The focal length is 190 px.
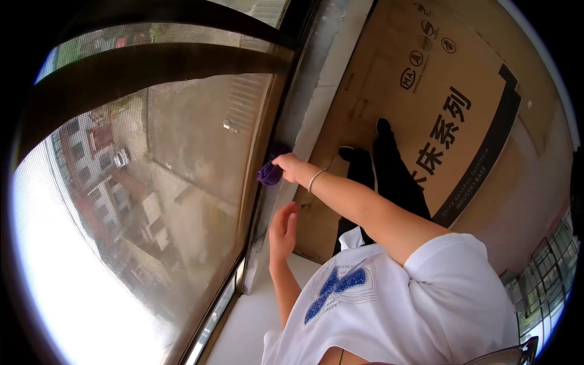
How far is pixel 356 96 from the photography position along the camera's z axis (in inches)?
38.91

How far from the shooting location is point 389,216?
27.1cm

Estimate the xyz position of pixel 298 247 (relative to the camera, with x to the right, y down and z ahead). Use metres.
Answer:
(-0.015, 0.524, 1.783)

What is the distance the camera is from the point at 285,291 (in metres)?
0.38

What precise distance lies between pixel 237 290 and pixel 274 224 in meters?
1.27

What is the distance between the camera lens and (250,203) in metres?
0.67

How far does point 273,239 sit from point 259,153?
0.26 metres

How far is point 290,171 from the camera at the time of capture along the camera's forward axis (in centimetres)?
46.5

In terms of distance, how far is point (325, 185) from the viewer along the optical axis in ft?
1.26

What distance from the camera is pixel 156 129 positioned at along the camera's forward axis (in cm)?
632.6

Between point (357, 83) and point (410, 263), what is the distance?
1.09 m

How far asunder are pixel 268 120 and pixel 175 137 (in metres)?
7.78

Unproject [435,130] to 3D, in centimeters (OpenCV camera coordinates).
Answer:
(89.2, -41.4, 94.1)

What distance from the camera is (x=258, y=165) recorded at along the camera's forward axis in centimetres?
56.2

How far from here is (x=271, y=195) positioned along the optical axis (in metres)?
0.72

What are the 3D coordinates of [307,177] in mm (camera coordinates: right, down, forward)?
(17, -37, 429)
